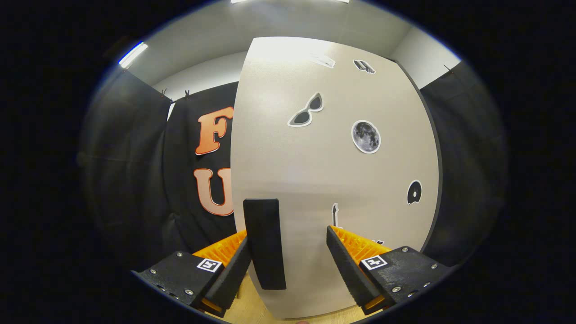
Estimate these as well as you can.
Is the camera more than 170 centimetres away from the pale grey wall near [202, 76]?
No
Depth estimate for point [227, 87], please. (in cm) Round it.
79
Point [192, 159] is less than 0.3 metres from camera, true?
No
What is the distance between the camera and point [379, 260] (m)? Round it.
0.06
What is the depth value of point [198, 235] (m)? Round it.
0.71
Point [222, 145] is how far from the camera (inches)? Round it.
29
